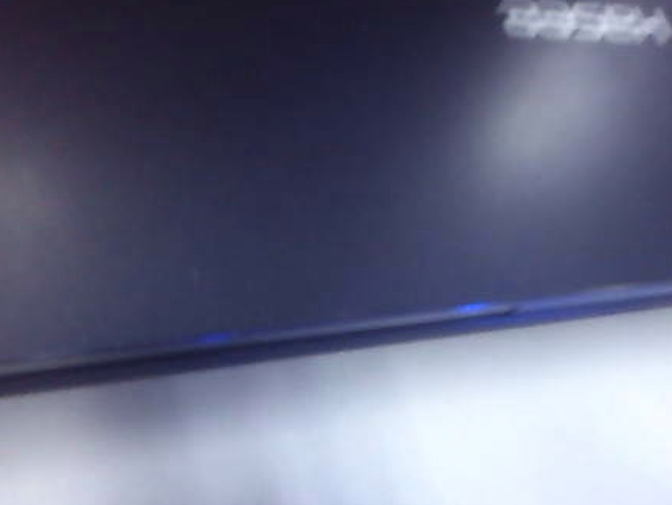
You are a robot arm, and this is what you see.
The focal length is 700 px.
Does point (168,156) fall at a range of less than 12 inches from the camera? True or false?

True

Does point (435,56) fall at a range of less than 4.7 inches from the camera? True or false?

False

Does point (241,250) fall at a range of less than 8 inches from the camera? True or false?

True

Does point (568,107) fall at a range of less than 5 inches from the camera? True or false?

False

Does point (73,334) fall at a range of less than 2.5 inches from the camera? True or false?

False

